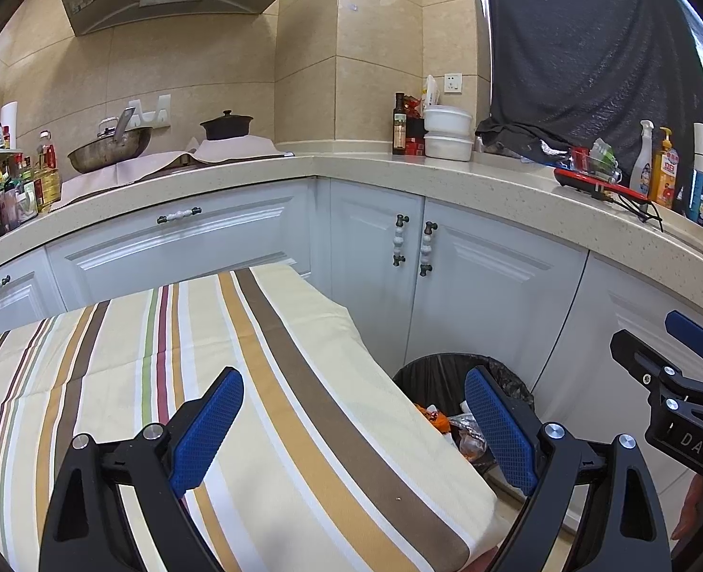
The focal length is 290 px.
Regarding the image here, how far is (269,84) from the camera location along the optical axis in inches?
43.09

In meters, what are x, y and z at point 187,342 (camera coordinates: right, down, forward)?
(-0.206, 0.070, 0.322)

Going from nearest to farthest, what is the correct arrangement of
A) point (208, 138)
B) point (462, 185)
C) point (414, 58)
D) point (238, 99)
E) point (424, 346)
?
point (462, 185)
point (424, 346)
point (208, 138)
point (414, 58)
point (238, 99)

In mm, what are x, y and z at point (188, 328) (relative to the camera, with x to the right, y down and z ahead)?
(-221, 56, 351)

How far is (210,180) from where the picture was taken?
2.085 ft

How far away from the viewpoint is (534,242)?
0.413 meters

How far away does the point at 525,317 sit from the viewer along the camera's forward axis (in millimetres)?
463

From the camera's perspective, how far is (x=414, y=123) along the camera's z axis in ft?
3.034

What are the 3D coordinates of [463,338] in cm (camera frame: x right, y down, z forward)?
(24.1, 11.3, 59.4)

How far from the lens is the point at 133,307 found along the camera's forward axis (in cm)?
39.0

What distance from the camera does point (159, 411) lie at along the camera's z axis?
0.735 feet

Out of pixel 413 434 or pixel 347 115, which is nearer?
pixel 413 434

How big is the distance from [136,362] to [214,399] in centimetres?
29.0

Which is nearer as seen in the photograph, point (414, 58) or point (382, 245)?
point (382, 245)

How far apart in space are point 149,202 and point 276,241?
39.4cm

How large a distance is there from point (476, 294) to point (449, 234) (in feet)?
0.424

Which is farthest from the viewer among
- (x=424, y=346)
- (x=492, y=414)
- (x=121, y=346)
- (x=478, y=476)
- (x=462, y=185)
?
(x=424, y=346)

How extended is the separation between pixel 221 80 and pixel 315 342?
4.102ft

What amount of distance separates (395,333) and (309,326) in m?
0.455

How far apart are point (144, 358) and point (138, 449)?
30.3cm

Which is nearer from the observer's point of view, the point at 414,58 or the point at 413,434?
the point at 413,434

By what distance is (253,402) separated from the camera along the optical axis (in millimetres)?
252

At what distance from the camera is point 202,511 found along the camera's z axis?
0.482 feet
